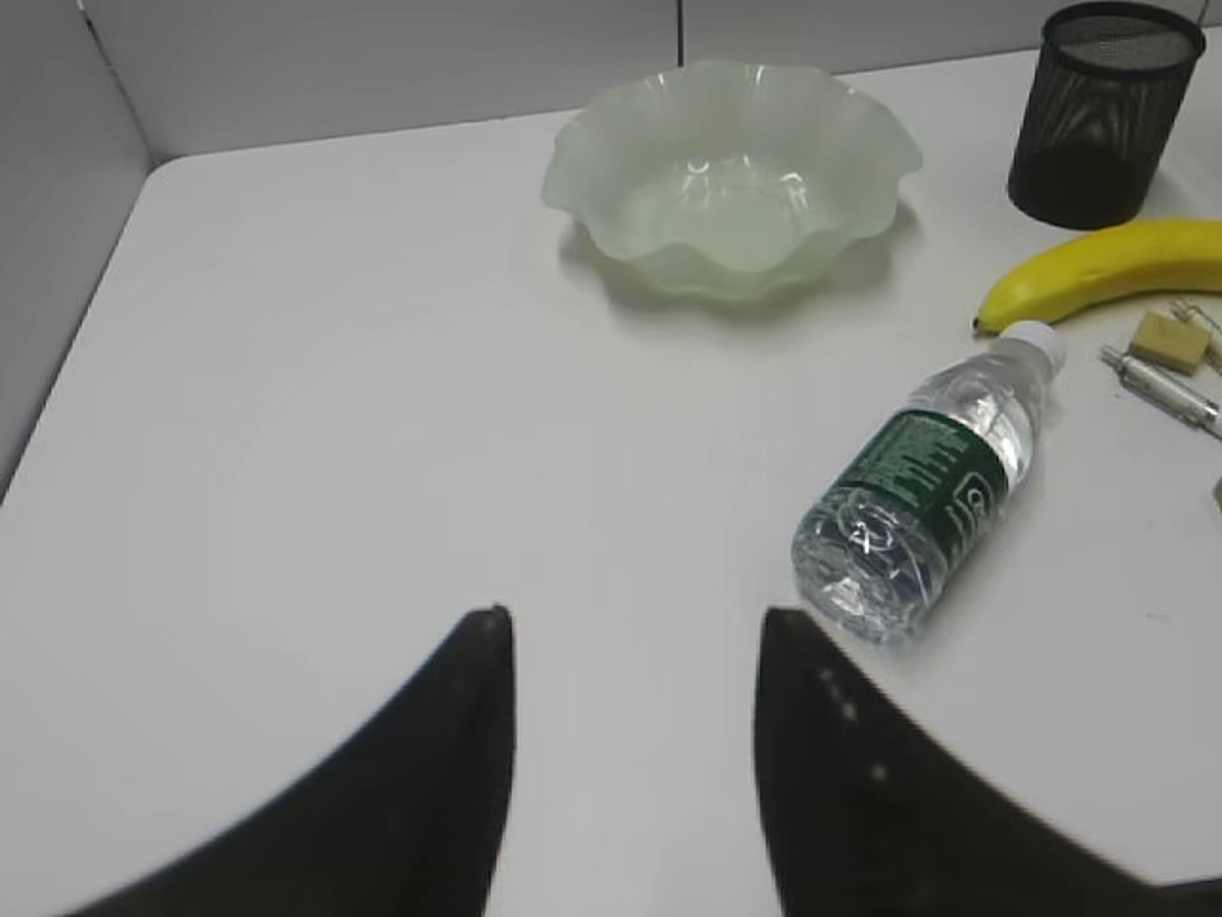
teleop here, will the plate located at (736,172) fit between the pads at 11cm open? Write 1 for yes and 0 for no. 0
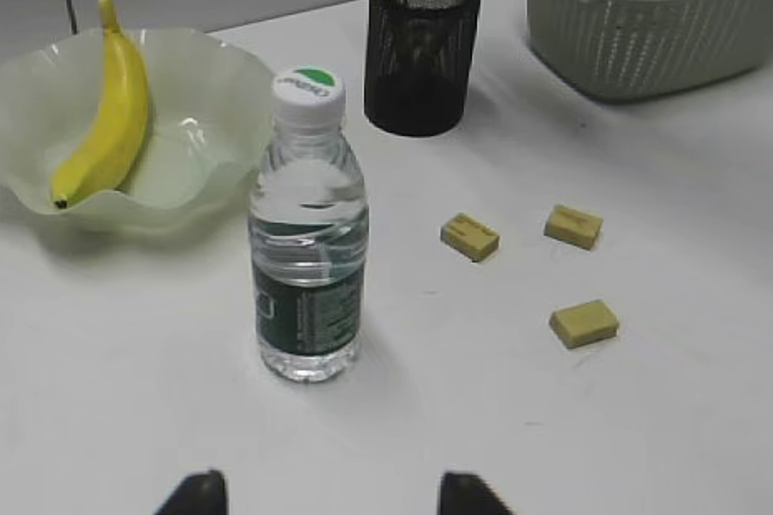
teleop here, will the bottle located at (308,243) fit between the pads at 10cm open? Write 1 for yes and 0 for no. 1
